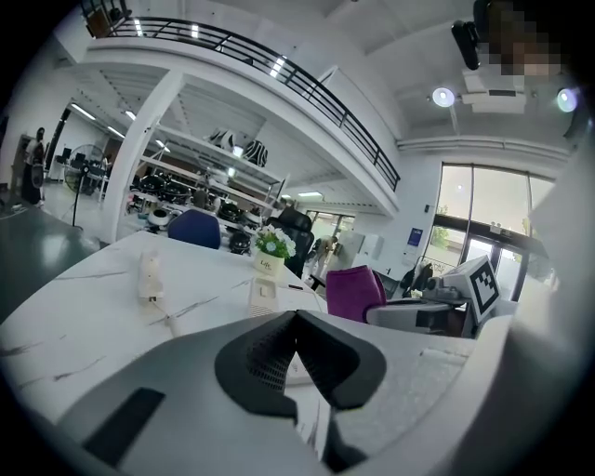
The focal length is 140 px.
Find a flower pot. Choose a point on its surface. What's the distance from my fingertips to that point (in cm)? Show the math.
Where the fingertips would meet: pixel (304, 303), depth ≈ 11.0 cm
Flower pot: pixel (270, 265), depth ≈ 54.1 cm
Ahead = object depth - fingertip depth = 54.1 - 11.0 = 43.1 cm
Right of the fingertips ≈ -10.7 cm
Down from the fingertips ≈ 4.9 cm
Straight-line distance = sqrt(ahead^2 + right^2 + down^2) = sqrt(43.1^2 + (-10.7)^2 + 4.9^2) = 44.7 cm
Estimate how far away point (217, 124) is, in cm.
236.9
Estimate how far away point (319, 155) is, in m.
2.65
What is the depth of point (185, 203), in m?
1.52
